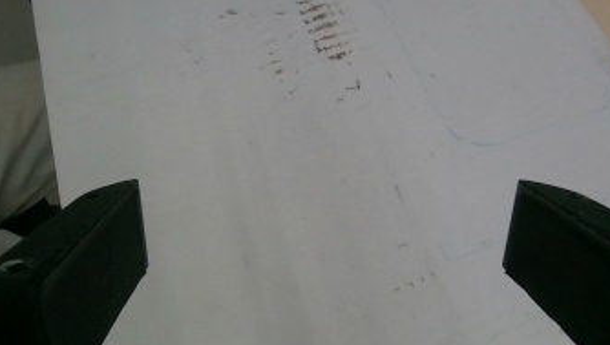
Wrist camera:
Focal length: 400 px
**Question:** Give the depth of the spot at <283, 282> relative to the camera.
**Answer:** Its depth is about 26.9 centimeters.

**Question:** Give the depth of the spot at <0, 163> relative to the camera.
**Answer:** Its depth is about 42.0 centimeters.

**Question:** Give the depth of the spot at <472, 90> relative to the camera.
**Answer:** Its depth is about 34.8 centimeters.

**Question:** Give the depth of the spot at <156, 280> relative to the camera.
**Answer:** Its depth is about 25.9 centimeters.

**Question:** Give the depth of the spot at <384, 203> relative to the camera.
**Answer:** Its depth is about 29.9 centimeters.

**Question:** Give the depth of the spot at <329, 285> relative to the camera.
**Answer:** Its depth is about 27.1 centimeters.

